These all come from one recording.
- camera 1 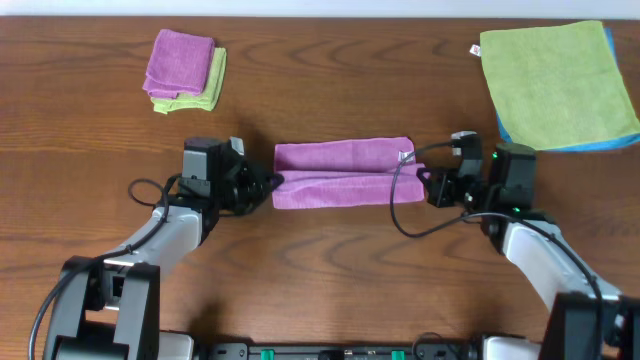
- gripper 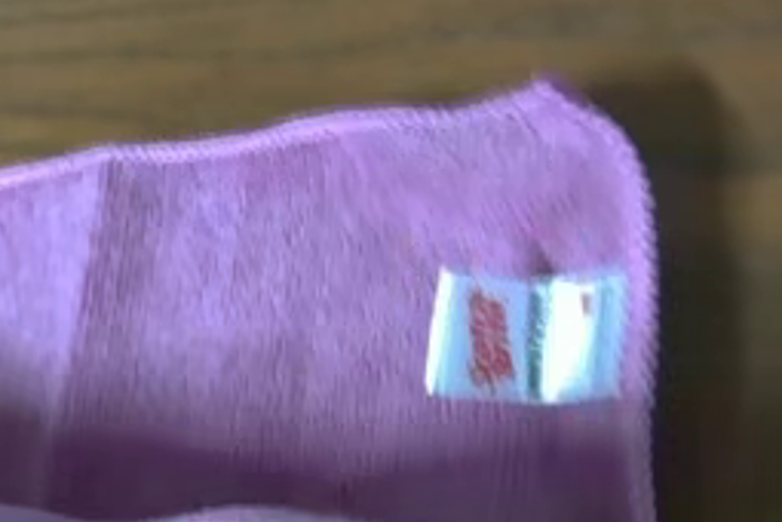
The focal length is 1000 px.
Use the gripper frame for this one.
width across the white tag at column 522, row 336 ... 23 millimetres
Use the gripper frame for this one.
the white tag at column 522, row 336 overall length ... 35 millimetres
